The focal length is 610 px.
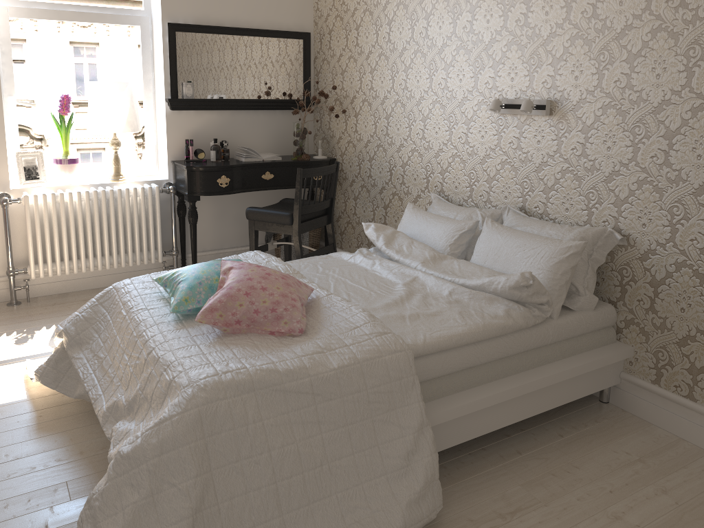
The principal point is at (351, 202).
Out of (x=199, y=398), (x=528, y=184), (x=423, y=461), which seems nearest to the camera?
(x=199, y=398)

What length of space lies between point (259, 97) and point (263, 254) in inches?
75.0

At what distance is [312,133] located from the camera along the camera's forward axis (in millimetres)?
4689

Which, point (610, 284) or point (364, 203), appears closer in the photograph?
point (610, 284)

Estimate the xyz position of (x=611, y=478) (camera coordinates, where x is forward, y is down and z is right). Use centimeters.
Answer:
(207, 94, 89)

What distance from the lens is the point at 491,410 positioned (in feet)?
7.01

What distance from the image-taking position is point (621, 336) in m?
2.52

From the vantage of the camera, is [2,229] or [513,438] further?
[2,229]

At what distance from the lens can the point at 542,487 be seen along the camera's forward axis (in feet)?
6.62

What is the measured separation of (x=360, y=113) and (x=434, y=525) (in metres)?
2.77

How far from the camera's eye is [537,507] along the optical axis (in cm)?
192

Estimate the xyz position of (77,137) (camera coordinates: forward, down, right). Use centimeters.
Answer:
(406, -44, -184)

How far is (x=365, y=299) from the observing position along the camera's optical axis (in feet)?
7.87

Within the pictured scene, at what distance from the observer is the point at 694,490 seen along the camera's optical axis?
6.60 feet

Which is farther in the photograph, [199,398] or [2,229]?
[2,229]

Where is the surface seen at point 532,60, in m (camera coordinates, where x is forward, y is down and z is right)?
(2.80, -0.66, 0.83)

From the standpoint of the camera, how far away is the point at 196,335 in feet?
6.48

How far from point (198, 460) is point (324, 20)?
11.4ft

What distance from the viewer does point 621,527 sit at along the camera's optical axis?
183cm

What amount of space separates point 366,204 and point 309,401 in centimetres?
248

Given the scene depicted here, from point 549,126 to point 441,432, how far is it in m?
1.45

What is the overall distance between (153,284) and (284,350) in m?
0.89

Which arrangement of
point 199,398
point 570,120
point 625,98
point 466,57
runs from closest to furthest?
point 199,398
point 625,98
point 570,120
point 466,57
